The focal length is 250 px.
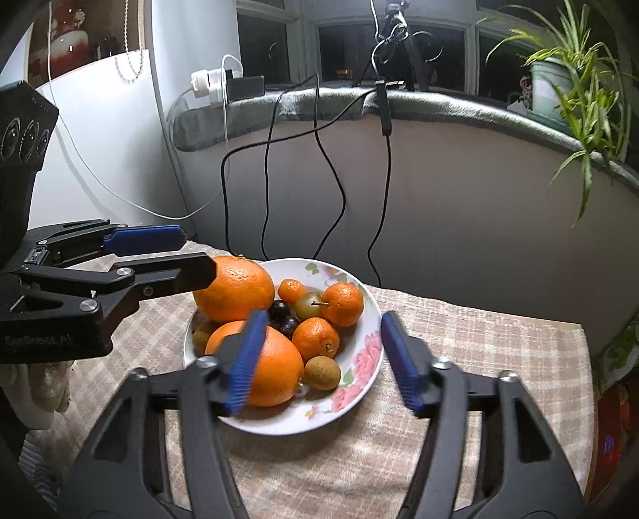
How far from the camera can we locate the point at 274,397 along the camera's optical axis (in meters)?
0.142

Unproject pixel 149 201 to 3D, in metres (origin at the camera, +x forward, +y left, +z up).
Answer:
(0.456, 0.395, 0.118)

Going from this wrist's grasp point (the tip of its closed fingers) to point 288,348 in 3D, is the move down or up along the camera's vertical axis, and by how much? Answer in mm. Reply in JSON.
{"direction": "down", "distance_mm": 30}

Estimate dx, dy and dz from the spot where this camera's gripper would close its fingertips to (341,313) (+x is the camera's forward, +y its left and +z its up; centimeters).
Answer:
(6.2, -1.4, -1.2)

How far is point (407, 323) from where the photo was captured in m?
0.227

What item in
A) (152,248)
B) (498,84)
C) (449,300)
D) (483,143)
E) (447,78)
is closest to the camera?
(152,248)

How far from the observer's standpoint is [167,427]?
0.146 m

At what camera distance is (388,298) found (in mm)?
255

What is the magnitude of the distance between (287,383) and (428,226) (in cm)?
29.0

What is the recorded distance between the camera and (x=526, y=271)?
0.964ft

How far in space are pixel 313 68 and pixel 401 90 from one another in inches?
34.23

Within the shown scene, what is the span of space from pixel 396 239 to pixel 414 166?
0.405ft

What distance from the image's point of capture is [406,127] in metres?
0.266

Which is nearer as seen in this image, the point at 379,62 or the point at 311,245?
the point at 379,62

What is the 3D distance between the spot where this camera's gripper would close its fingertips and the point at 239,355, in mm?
58

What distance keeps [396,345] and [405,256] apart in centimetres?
31.7

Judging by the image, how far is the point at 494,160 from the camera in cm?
23.6

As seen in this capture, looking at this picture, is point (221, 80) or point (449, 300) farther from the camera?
point (449, 300)

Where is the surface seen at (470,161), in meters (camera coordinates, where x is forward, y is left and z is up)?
(0.254, -0.188, 0.115)

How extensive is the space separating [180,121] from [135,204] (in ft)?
0.674

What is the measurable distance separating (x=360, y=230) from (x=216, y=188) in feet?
1.025

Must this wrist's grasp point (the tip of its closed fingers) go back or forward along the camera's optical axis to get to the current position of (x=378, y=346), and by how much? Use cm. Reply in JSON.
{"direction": "forward", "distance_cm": 4.8}

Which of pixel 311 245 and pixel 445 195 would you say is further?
pixel 311 245

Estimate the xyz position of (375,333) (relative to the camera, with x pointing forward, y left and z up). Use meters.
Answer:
(0.189, -0.044, -0.066)

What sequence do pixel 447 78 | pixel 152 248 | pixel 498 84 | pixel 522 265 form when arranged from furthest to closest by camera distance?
pixel 447 78 > pixel 498 84 > pixel 522 265 > pixel 152 248

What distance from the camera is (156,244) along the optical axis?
0.140 m

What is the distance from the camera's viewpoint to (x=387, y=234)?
0.376m
